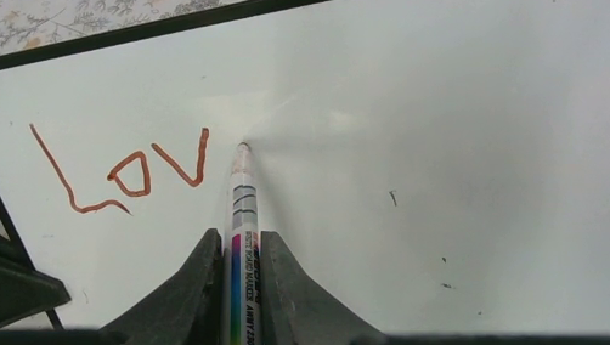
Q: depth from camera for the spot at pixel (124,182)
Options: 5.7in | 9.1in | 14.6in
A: 9.1in
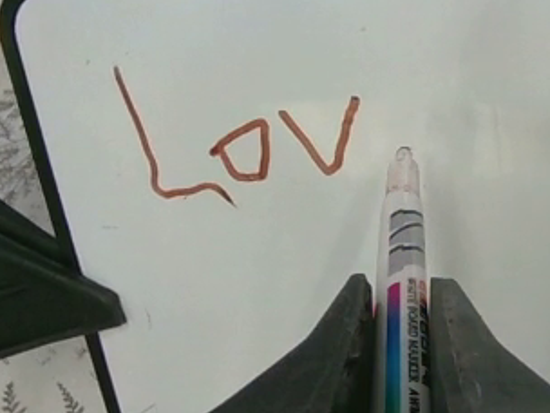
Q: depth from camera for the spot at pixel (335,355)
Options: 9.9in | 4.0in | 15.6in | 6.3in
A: 4.0in
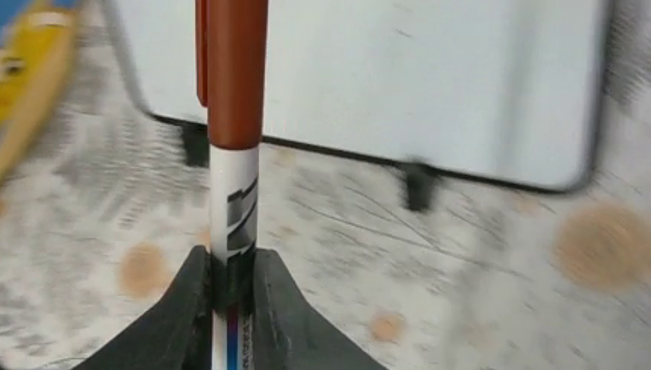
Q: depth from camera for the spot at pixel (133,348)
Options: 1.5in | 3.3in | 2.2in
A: 3.3in
